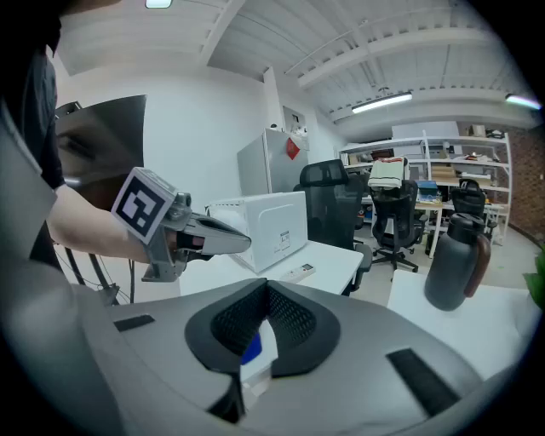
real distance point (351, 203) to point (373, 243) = 1.68 meters
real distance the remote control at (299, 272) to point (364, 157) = 3.78 meters
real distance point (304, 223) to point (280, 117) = 1.47 meters
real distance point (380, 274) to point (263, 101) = 2.58 meters
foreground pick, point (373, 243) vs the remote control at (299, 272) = The remote control at (299, 272)
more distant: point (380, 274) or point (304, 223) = Point (380, 274)
